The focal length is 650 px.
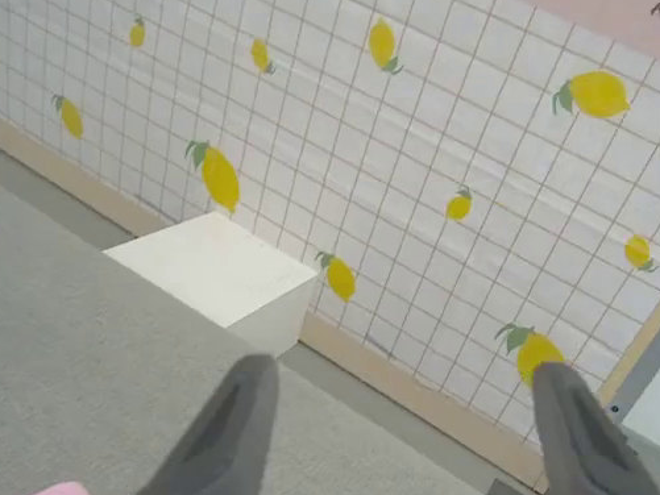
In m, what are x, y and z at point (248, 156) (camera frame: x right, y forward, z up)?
(-0.124, 1.056, 0.141)

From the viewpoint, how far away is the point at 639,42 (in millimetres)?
719

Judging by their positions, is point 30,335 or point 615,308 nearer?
point 30,335

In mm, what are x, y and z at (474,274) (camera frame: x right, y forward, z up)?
(206, 905, -38)

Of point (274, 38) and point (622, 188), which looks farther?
point (274, 38)

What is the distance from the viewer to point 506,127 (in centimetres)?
82.5

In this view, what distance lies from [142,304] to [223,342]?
0.231 ft

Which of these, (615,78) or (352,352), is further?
(352,352)

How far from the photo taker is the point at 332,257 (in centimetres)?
102.7

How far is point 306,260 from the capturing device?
1.058m

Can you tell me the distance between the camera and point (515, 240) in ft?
2.822

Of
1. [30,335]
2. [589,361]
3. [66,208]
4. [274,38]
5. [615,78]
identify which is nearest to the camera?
[30,335]

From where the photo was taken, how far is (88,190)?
1282 millimetres

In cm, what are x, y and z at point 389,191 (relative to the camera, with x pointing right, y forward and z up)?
(8.7, 94.0, 7.9)

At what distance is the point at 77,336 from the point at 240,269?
1.804 ft

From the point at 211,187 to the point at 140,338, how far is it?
2.168 feet

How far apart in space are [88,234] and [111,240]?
0.127ft

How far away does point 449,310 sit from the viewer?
943mm

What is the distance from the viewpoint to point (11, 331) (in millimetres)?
447

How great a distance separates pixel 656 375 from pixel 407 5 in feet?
2.217

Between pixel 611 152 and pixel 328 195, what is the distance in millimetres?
410

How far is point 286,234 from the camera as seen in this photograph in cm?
106.4

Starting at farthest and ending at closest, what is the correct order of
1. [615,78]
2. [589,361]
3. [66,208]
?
[66,208], [589,361], [615,78]
